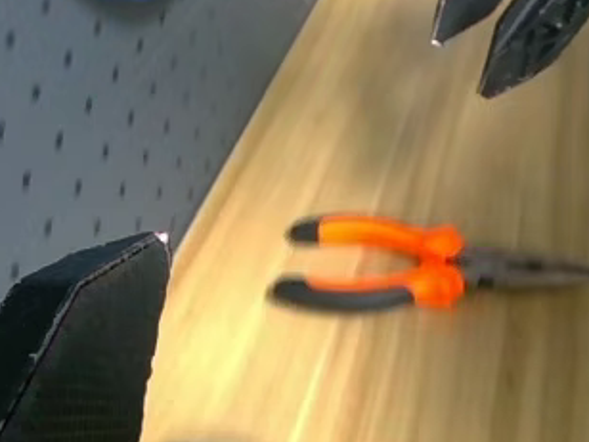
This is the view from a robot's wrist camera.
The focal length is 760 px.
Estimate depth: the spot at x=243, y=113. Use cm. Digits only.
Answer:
47.8
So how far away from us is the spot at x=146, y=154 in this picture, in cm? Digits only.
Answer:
37.9
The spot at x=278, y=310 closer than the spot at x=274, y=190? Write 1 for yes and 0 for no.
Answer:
1
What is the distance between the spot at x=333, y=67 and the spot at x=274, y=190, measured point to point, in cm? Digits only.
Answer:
12.2
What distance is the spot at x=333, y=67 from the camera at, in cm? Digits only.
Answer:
51.2
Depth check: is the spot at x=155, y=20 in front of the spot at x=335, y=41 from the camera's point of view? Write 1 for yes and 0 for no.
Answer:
1
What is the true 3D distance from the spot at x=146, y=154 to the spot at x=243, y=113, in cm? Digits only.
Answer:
11.2
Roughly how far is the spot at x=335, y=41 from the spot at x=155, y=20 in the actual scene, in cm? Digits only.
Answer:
19.6
